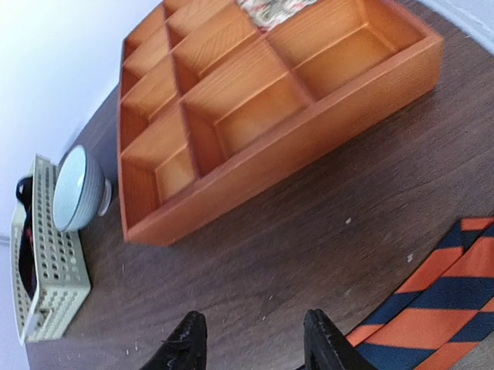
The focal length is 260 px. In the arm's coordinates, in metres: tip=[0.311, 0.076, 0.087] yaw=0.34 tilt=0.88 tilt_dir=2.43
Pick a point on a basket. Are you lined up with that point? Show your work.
Basket: at (43, 317)
Where the gripper would land if lowered straight down: (316, 298)
Offset right in the picture ≈ -0.363 m
Offset up in the picture ≈ -0.073 m
Picture right, in the arm's axes = (cos(yaw), sin(yaw)) = (cos(0.34), sin(0.34)) = (0.943, 0.333)
Picture up, in the arm's axes = (-sin(yaw), cos(yaw)) = (-0.333, 0.943)
Move = offset right × picture right + offset up × picture up = -0.363 × (0.943, 0.333) + (-0.073) × (-0.333, 0.943) = (-0.318, -0.190) m
Goal = tip + move = (0.311, 0.076) + (-0.318, -0.190) = (-0.007, -0.114) m
Length of the move = √((-0.318)² + (-0.190)²) = 0.370 m
Lined up (within 0.02 m)? 0.370 ≥ 0.02, so no
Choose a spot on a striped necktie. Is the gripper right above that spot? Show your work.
Striped necktie: at (438, 315)
Where the gripper would land if lowered straight down: (316, 298)
Offset right in the picture ≈ 0.077 m
Offset up in the picture ≈ -0.016 m
Picture right, in the arm's axes = (cos(yaw), sin(yaw)) = (cos(0.34), sin(0.34)) = (0.943, 0.333)
Picture up, in the arm's axes = (-sin(yaw), cos(yaw)) = (-0.333, 0.943)
Move = offset right × picture right + offset up × picture up = 0.077 × (0.943, 0.333) + (-0.016) × (-0.333, 0.943) = (0.078, 0.011) m
Goal = tip + move = (0.311, 0.076) + (0.078, 0.011) = (0.389, 0.087) m
Length of the move = √(0.078² + 0.011²) = 0.079 m
Lined up (within 0.02 m)? 0.079 ≥ 0.02, so no
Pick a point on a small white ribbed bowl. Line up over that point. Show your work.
Small white ribbed bowl: at (82, 190)
Where the gripper would land if lowered straight down: (316, 298)
Offset right in the picture ≈ -0.231 m
Offset up in the picture ≈ 0.099 m
Picture right, in the arm's axes = (cos(yaw), sin(yaw)) = (cos(0.34), sin(0.34)) = (0.943, 0.333)
Picture up, in the arm's axes = (-sin(yaw), cos(yaw)) = (-0.333, 0.943)
Move = offset right × picture right + offset up × picture up = -0.231 × (0.943, 0.333) + 0.099 × (-0.333, 0.943) = (-0.251, 0.016) m
Goal = tip + move = (0.311, 0.076) + (-0.251, 0.016) = (0.060, 0.092) m
Length of the move = √((-0.251)² + 0.016²) = 0.252 m
Lined up already (within 0.02 m)? 0.252 ≥ 0.02, so no
